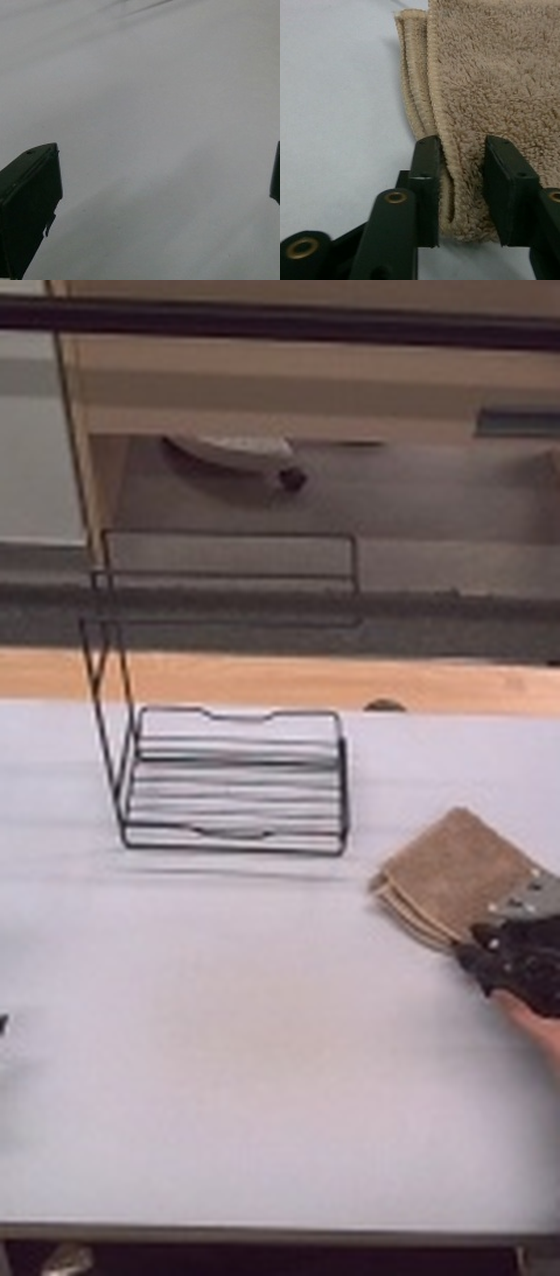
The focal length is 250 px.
Operator: At what distance from the camera does the spot at pixel (x=508, y=236) appear, in meters?
Robot: 0.073 meters.
Operator: Nearer to camera: the spot at pixel (x=536, y=175), or the spot at pixel (x=357, y=207)?
Robot: The spot at pixel (x=536, y=175).
Operator: What's the distance from my viewpoint to the spot at pixel (x=490, y=110), in meters?
Robot: 0.100 meters.
Operator: Out of the spot at pixel (x=502, y=21) and the towel near (x=543, y=99), which one is the farther away?
Robot: The spot at pixel (x=502, y=21).
